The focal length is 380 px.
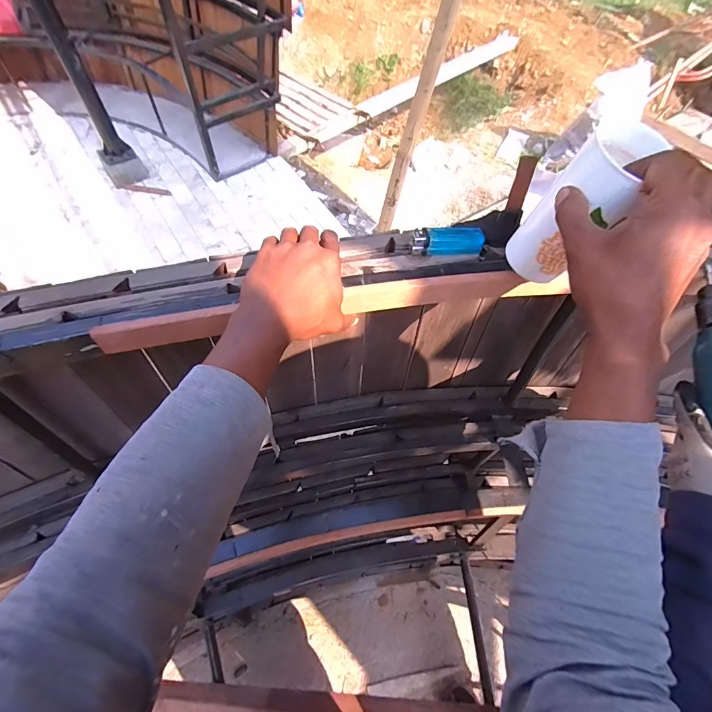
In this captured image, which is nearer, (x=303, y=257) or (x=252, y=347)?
(x=252, y=347)

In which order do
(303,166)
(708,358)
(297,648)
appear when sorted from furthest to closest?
1. (303,166)
2. (297,648)
3. (708,358)

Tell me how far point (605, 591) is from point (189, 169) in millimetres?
2593

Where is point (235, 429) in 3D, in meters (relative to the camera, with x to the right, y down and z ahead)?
(-0.087, 0.053, 0.271)

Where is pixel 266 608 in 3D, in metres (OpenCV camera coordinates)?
(-0.278, 0.781, 1.155)

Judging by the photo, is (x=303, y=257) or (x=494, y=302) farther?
(x=494, y=302)

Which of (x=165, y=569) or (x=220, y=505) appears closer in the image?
(x=165, y=569)

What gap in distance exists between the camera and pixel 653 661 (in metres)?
0.24

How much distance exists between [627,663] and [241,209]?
2.26m

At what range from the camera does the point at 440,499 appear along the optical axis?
33.21 inches

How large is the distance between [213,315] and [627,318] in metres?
0.34

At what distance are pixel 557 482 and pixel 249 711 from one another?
0.83m

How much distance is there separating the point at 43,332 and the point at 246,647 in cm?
116.0

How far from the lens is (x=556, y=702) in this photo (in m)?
0.23

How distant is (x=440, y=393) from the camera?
0.66 meters

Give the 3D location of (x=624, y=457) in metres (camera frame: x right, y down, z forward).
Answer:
(0.182, 0.069, 0.258)

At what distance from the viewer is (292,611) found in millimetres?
1148

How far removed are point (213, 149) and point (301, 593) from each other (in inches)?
86.20

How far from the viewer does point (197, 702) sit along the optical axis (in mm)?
735

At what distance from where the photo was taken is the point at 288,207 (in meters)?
2.20

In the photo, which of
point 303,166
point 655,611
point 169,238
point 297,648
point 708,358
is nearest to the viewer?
point 655,611

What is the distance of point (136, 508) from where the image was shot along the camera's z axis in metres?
0.22

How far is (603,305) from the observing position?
27.3 centimetres
